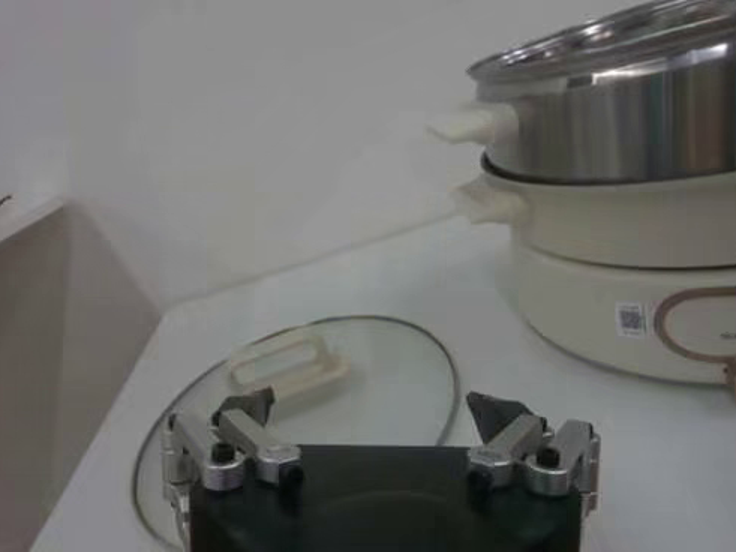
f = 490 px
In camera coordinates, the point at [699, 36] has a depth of 230 mm.
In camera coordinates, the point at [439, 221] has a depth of 713 mm.
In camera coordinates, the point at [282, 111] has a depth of 644 mm.
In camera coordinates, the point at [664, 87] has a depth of 244 mm.
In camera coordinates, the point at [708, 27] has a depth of 227 mm.
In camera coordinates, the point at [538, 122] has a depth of 297 mm.
